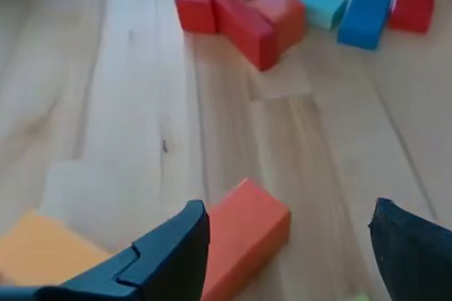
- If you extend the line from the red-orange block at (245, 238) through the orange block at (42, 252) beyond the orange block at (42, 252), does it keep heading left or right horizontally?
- left
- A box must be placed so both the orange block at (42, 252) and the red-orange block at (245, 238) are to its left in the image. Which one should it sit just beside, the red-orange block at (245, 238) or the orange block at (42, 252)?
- the red-orange block
